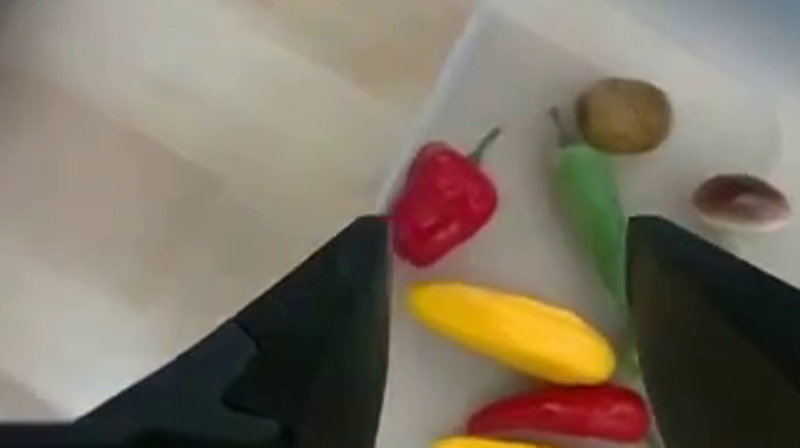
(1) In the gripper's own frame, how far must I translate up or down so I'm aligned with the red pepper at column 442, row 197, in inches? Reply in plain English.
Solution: The gripper's vertical error to the red pepper at column 442, row 197, expressed in its own frame, is 1.8 inches down.
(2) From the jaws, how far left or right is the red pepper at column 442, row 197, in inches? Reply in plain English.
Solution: For the fingers to line up with the red pepper at column 442, row 197, the hand should shift 0.5 inches to the left.
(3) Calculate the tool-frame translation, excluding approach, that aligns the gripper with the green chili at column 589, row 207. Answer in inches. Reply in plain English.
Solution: To center the green chili at column 589, row 207 on the tool axis, the gripper moves 1.2 inches to the right and 2.2 inches down.
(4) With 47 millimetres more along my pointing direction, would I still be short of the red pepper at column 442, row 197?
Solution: Yes.
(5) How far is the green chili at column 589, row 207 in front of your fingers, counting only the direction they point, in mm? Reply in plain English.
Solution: Along the tool axis, the green chili at column 589, row 207 sits beyond the tool tip by 125 millimetres.
